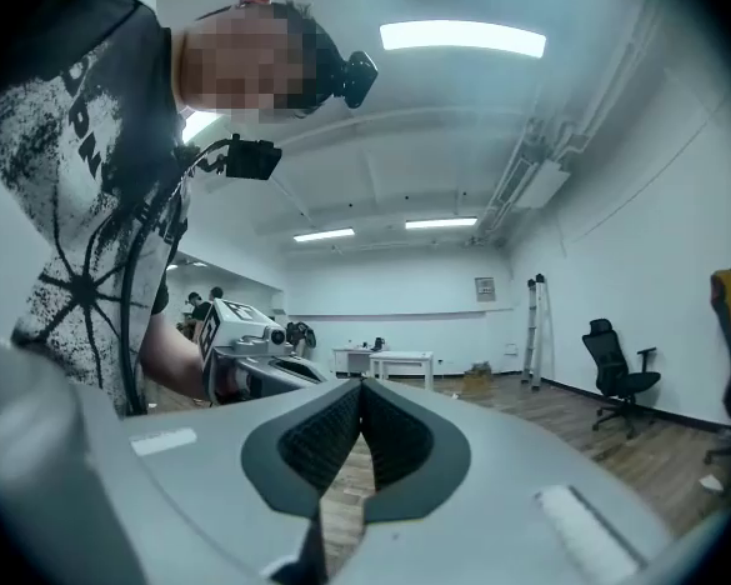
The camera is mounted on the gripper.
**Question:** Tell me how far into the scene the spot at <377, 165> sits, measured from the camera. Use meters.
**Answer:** 2.52

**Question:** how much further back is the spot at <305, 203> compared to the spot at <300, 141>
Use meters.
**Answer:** 1.15

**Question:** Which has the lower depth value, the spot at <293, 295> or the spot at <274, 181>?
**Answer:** spot at <274, 181>

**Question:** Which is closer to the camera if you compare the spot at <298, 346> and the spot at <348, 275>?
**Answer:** spot at <298, 346>

